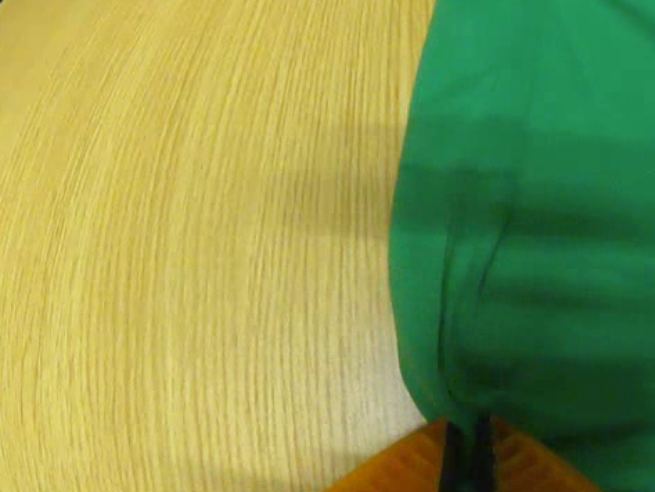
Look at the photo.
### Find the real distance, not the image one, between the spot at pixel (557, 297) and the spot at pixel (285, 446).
4.4 inches

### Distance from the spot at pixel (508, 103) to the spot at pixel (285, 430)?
6.5 inches

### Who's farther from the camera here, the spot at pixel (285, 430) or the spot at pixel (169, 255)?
the spot at pixel (169, 255)

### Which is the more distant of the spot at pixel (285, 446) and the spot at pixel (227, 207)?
the spot at pixel (227, 207)

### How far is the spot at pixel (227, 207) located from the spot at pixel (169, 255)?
1.3 inches

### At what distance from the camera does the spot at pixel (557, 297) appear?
5.3 inches

